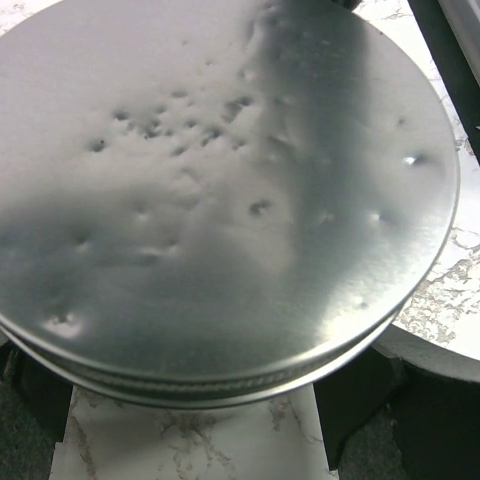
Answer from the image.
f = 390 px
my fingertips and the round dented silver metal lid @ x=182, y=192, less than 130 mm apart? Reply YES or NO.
YES
